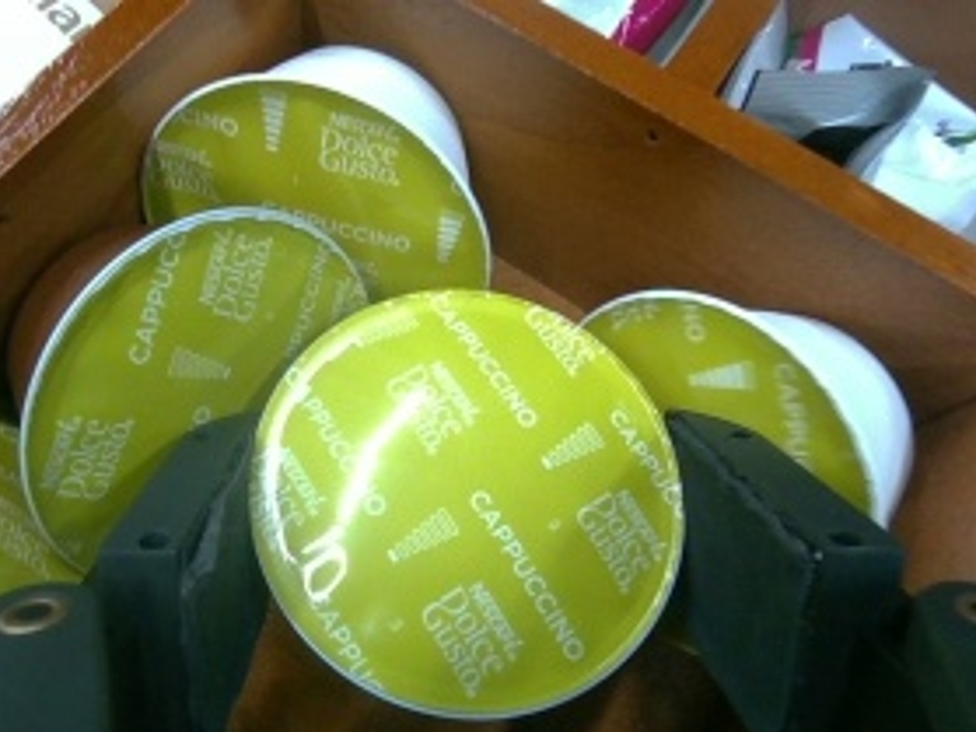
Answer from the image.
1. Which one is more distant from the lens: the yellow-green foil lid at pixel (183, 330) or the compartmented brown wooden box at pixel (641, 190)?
The compartmented brown wooden box
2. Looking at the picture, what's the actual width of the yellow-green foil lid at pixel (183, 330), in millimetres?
Around 19 mm
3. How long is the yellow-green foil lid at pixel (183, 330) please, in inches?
Around 1.8 in
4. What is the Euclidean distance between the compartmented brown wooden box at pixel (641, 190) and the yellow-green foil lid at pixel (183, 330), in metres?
Around 0.069 m
